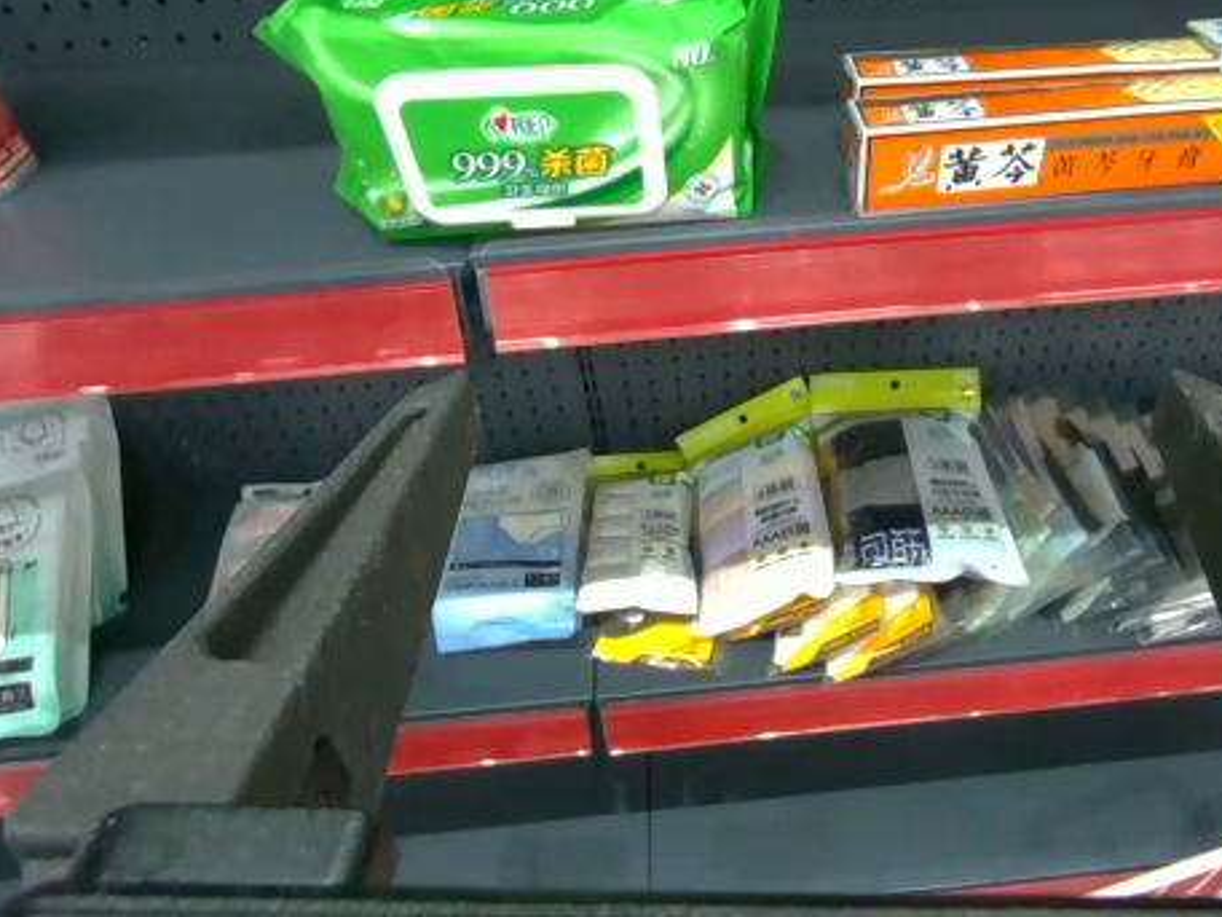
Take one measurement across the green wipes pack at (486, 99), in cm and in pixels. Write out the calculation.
Real size ≈ 18.4 cm
Endpoints: (327, 109), (766, 82)
Size in the image = sqrt((766 - 327)^2 + (109 - 82)^2) = 440 px
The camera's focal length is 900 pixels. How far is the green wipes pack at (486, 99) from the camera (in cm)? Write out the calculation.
Depth = focal length * real size / size in the image = 900 * 18.4 / 440 = 37.6 cm
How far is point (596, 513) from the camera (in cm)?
80.8
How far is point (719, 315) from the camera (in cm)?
42.3
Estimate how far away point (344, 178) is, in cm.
41.6
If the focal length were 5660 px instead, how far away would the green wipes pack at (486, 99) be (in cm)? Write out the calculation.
Depth = focal length * real size / size in the image = 5660 * 18.4 / 440 = 236.7 cm
